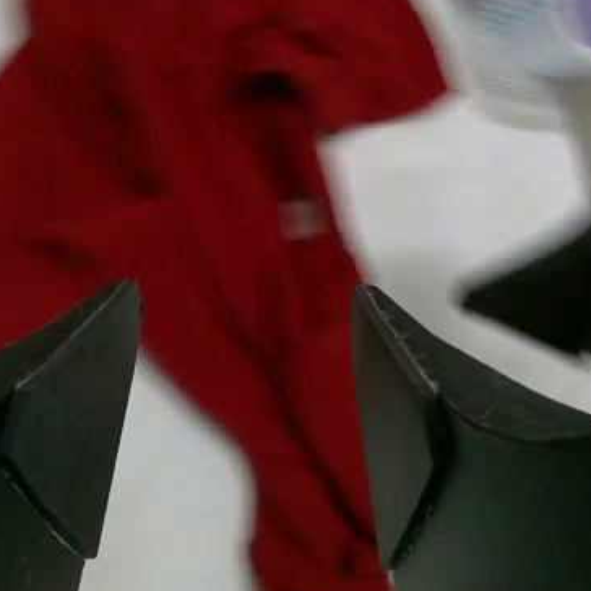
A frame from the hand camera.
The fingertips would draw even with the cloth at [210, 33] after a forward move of 27.6 cm.
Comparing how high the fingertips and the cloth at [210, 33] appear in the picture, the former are lower.
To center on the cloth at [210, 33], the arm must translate left.
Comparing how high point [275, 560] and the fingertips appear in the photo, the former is lower.
